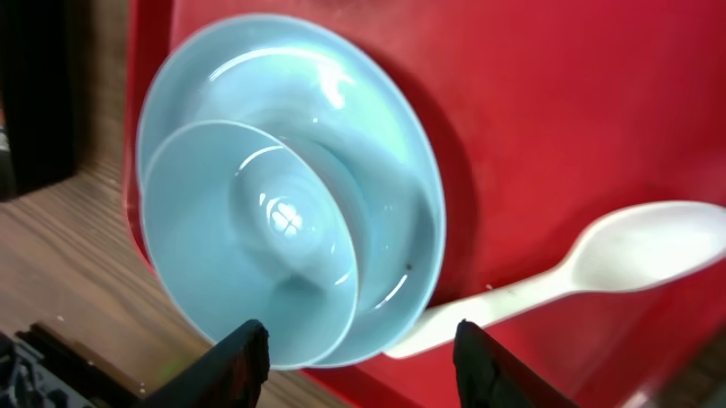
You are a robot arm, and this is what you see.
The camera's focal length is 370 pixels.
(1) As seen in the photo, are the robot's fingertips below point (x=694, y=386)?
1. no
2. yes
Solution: 1
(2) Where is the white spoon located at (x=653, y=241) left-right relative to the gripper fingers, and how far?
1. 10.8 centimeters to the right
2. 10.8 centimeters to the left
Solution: 1
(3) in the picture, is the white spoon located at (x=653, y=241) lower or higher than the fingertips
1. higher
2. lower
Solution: 1
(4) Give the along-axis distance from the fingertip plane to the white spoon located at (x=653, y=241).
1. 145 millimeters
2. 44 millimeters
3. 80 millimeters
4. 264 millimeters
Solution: 2
